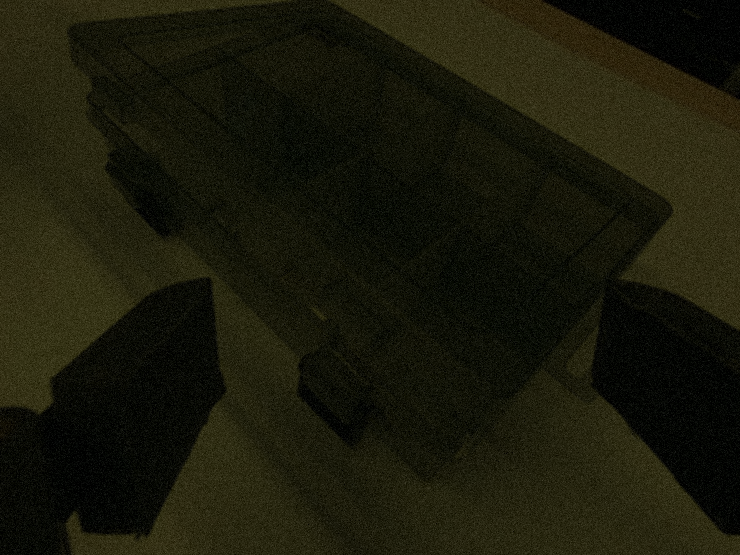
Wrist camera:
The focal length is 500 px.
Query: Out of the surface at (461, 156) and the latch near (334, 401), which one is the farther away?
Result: the surface at (461, 156)
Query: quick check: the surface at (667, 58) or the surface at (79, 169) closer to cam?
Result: the surface at (79, 169)
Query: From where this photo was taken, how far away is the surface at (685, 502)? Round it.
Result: 17 centimeters
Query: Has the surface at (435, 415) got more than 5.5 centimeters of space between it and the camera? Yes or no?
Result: yes
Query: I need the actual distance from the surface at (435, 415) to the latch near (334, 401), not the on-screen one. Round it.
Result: 3 centimeters
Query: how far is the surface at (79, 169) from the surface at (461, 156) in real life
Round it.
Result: 18 centimeters
